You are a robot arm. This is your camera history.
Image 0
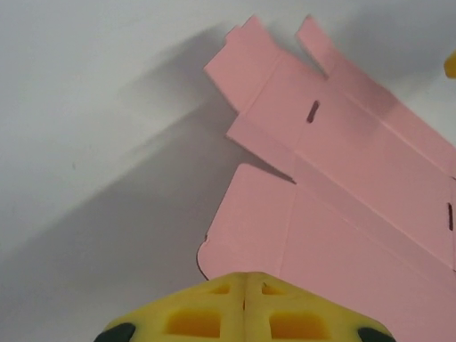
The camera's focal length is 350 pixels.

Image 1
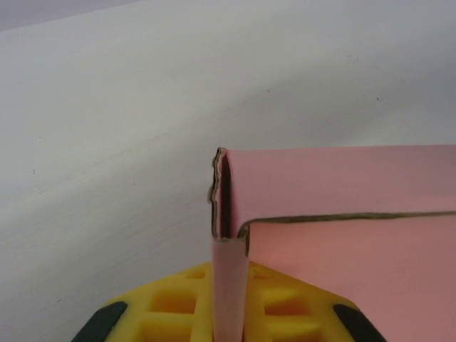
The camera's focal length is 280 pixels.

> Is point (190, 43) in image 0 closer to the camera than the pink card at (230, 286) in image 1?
nope
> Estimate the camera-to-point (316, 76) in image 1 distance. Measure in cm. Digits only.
27.1
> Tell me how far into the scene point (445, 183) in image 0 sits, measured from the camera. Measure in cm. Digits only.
28.7
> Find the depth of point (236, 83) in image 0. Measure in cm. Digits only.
23.7
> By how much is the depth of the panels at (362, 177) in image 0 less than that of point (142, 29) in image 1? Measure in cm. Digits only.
8.5
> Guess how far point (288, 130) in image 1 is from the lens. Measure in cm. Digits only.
22.0
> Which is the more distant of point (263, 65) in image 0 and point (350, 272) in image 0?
point (263, 65) in image 0
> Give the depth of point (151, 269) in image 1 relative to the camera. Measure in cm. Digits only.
14.9
